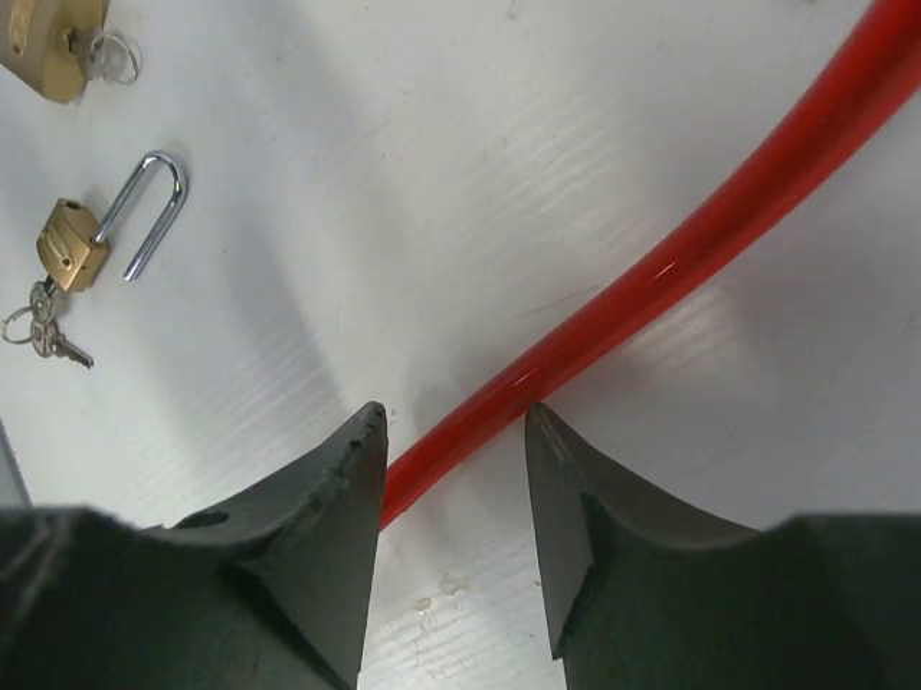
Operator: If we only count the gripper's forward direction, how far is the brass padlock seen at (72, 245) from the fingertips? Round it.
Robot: About 9 centimeters.
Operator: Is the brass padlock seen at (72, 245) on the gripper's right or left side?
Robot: Left.
